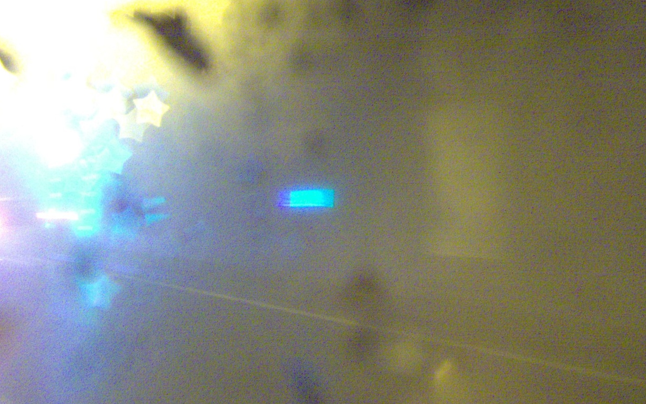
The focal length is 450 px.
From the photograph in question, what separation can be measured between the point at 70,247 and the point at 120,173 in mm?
5771

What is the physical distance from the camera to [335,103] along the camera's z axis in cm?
753

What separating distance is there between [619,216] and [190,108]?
26.1 feet

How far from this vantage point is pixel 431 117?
6.59 metres

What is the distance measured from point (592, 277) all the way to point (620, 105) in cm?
190

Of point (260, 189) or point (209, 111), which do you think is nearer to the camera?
point (260, 189)

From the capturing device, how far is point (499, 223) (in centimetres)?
610

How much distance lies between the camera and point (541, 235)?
5753mm

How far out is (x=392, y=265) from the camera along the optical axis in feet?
22.6

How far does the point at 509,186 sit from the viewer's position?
601cm

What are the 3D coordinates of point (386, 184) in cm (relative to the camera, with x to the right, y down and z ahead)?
(96, -27, 705)

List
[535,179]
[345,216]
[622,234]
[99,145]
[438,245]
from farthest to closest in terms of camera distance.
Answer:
[99,145], [345,216], [438,245], [535,179], [622,234]

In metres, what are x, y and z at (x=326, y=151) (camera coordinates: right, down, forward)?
(0.04, -0.83, 7.73)

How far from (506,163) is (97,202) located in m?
11.1

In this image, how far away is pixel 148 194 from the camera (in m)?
11.1

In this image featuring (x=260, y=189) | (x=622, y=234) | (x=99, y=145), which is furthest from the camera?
(x=99, y=145)

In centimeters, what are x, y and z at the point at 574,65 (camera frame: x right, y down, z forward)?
(291, -154, 549)

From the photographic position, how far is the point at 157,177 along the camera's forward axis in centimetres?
1088

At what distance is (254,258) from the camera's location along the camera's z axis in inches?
338

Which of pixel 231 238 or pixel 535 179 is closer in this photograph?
pixel 535 179

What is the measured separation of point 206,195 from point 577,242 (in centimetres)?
695

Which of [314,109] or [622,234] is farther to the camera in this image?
[314,109]

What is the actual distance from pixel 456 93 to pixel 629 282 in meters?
2.97
